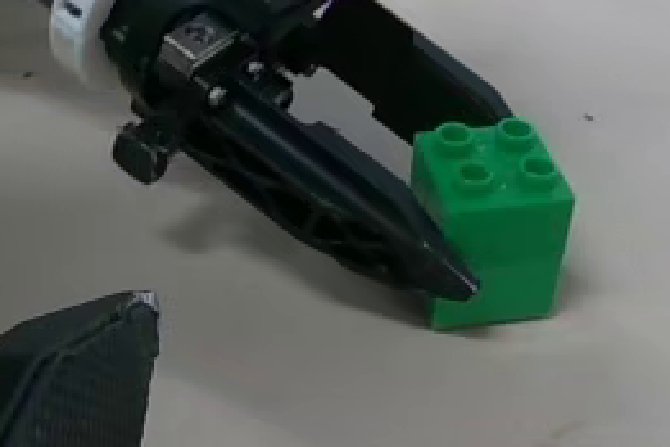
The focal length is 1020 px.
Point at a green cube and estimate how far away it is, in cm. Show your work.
Position in the image: (494, 188)
Opposite edges: (484, 129), (511, 320)
Span in pixels = √((511 - 484)² + (320 - 129)²) = 193 px
Physical span ≈ 4.7 cm
Depth = focal length × physical span / span in pixels = 1020 × 4.7 / 193 = 24.8 cm
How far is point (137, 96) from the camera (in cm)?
23.4
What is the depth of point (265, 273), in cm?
25.6
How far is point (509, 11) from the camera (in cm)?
35.2
